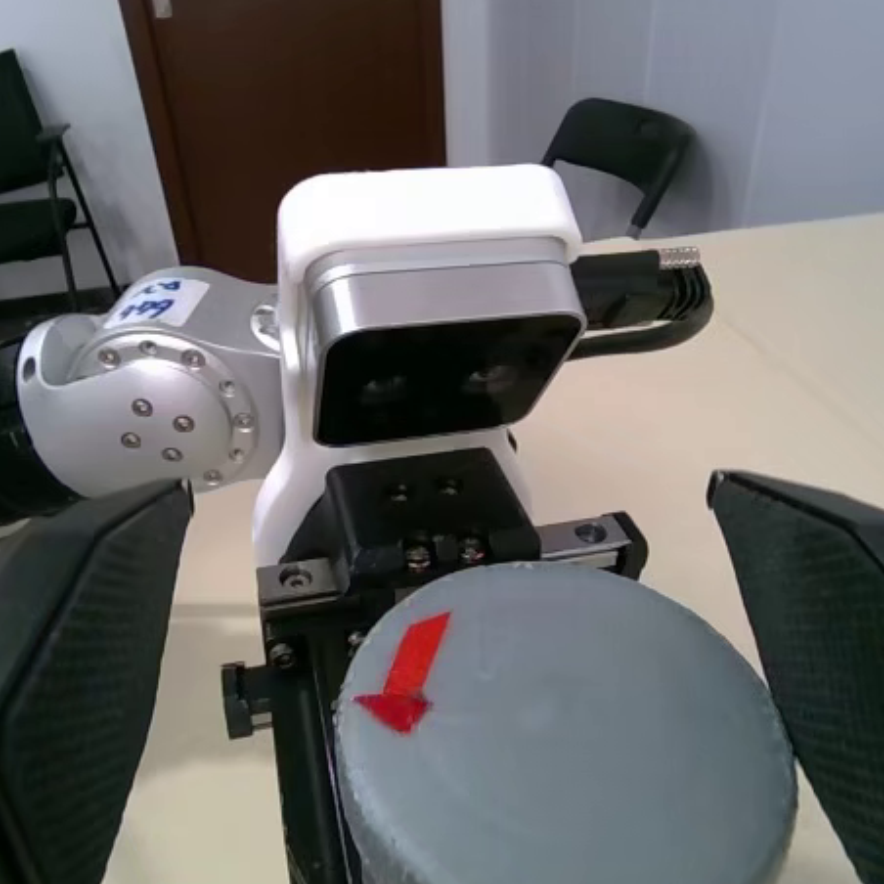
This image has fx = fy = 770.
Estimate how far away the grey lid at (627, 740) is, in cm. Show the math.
Physical span: about 4.5 cm
Opposite edges: (339, 740), (785, 740)
Span in pixels = 785 - 339 = 446 px
Distance from the camera = focal length * physical span / span in pixels = 770 * 4.5 / 446 = 7.8 cm
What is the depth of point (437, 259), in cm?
11.2
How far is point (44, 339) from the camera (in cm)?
21.8
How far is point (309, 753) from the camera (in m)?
0.119
